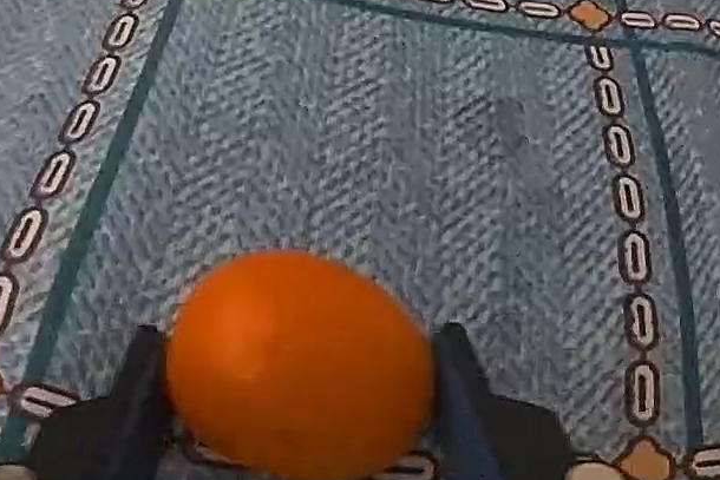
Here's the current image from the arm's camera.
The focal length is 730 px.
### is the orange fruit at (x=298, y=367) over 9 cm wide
No

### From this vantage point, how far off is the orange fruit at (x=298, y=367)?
Roughly 3.8 in

